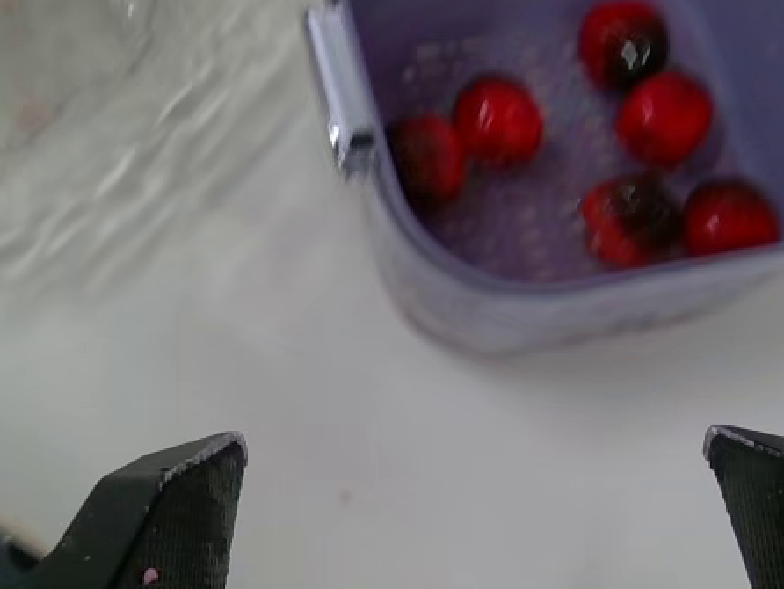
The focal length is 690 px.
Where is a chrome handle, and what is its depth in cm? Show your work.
Location: (343, 92)
Opposite edges: (320, 93), (365, 84)
Size in the image = √((365 − 320)² + (93 − 84)²) = 46 px
Physical size ≈ 1.2 cm
Depth = focal length × physical size ÷ size in the image = 690 × 1.2 ÷ 46 = 18.0 cm
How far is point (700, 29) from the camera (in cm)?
24.1
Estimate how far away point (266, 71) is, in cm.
25.8
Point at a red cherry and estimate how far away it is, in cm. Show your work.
Location: (665, 122)
Opposite edges: (636, 89), (696, 149)
Size in the image = √((696 − 636)² + (149 − 89)²) = 85 px
Physical size ≈ 2.8 cm
Depth = focal length × physical size ÷ size in the image = 690 × 2.8 ÷ 85 = 22.7 cm
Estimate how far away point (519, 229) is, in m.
0.240
